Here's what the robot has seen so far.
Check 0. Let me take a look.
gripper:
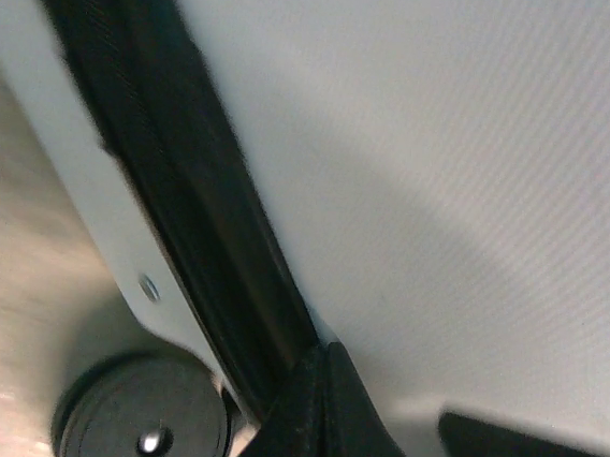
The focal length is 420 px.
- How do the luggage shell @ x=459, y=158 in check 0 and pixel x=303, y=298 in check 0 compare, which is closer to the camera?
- The luggage shell @ x=459, y=158 in check 0.
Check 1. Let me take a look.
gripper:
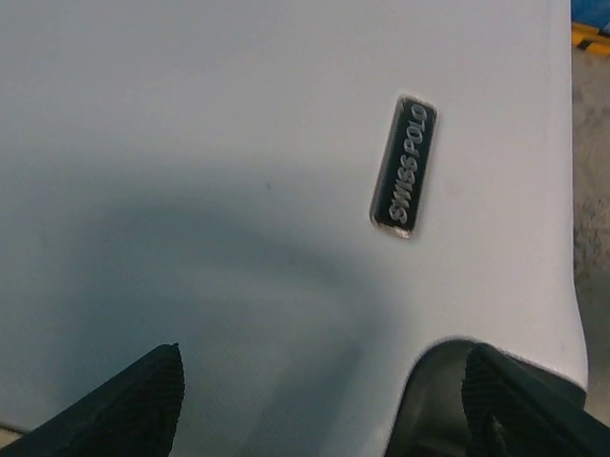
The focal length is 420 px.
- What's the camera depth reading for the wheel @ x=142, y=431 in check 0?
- 0.174 m.
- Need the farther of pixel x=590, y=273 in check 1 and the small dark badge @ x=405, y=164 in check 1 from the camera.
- Pixel x=590, y=273 in check 1.
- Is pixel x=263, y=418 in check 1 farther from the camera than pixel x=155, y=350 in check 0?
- No.
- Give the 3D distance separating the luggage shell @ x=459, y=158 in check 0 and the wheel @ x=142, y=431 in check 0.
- 0.173 m.
